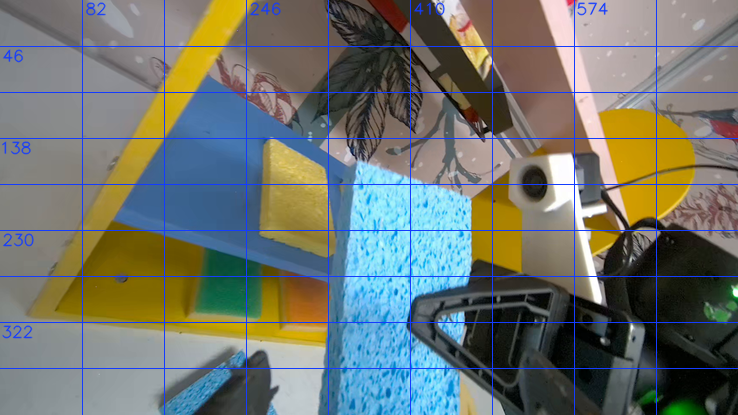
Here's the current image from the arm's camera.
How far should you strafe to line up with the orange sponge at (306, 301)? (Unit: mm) Left 115 mm.
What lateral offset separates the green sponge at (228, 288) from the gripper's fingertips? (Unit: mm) Left 181 mm.
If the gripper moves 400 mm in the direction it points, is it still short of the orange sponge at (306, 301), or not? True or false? False.
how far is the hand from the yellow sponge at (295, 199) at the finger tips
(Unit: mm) Approx. 226 mm.
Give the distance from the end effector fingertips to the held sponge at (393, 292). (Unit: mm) Approx. 40 mm.
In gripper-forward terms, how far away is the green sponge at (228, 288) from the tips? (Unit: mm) Approx. 187 mm.
